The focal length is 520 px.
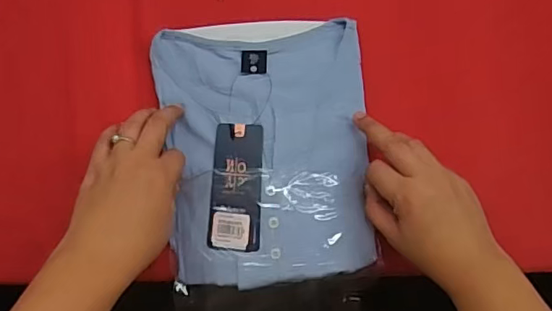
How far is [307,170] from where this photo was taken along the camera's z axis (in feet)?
1.64

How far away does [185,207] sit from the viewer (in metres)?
0.51

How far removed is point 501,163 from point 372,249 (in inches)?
8.41

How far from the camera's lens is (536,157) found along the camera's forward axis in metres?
0.60

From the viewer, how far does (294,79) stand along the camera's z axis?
0.52m

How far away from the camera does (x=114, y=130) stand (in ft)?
1.50

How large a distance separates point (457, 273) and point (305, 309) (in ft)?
0.49

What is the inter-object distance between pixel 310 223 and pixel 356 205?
53 millimetres

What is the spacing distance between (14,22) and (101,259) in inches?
11.19

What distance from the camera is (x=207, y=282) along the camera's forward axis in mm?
491

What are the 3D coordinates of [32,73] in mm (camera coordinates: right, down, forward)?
(-245, -82, 512)

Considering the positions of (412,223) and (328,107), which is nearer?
(412,223)

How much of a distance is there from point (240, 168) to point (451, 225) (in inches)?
7.72

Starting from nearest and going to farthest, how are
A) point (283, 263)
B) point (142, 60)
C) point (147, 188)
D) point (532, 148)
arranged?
point (147, 188)
point (283, 263)
point (142, 60)
point (532, 148)

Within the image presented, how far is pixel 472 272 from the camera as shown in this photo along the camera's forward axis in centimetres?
42.6

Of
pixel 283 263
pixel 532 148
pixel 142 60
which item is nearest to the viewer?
pixel 283 263

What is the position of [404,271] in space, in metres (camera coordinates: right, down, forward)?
(0.126, 0.114, 0.516)

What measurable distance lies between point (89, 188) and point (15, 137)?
13.8 centimetres

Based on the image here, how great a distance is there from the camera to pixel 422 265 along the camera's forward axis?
17.89 inches

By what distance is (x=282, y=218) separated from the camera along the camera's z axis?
19.27 inches

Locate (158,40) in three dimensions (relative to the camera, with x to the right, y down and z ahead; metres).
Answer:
(-0.117, -0.115, 0.515)

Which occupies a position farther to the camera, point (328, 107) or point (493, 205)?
point (493, 205)

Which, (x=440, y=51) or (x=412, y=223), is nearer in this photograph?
(x=412, y=223)
